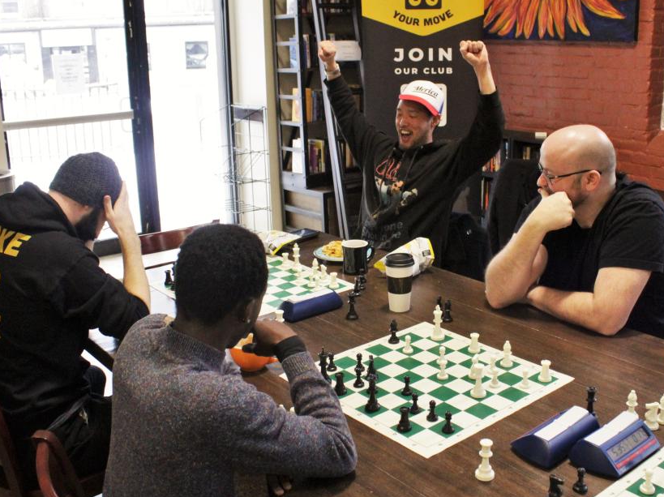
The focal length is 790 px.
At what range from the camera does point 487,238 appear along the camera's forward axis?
134 inches

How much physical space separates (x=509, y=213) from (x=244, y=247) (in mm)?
2248

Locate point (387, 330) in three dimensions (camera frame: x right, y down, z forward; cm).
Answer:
(17, 24, 232)

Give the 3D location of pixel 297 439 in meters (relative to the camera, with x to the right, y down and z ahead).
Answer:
(-0.06, 0.35, 1.46)

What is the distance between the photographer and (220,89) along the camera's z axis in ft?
20.6

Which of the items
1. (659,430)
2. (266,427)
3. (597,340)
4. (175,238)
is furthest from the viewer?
(175,238)

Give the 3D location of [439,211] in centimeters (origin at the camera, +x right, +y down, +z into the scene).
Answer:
(46, -16, 335)

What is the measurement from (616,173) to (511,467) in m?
1.26

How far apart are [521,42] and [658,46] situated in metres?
1.00

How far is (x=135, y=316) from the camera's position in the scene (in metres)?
2.24

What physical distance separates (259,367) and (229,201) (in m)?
4.49

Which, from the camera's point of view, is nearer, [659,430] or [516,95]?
[659,430]

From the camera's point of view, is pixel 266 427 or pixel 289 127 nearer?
pixel 266 427

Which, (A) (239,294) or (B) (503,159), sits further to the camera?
(B) (503,159)

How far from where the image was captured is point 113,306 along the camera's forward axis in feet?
7.12

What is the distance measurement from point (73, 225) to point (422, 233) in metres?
1.54

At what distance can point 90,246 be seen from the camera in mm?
2439

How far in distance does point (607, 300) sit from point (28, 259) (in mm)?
1582

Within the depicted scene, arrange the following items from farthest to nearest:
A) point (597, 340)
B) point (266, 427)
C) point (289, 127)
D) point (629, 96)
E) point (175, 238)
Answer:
point (289, 127)
point (629, 96)
point (175, 238)
point (597, 340)
point (266, 427)

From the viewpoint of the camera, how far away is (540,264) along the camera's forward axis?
8.26 feet

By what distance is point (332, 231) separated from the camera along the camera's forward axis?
5.75m

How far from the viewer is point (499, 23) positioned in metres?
5.44

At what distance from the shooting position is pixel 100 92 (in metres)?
5.87
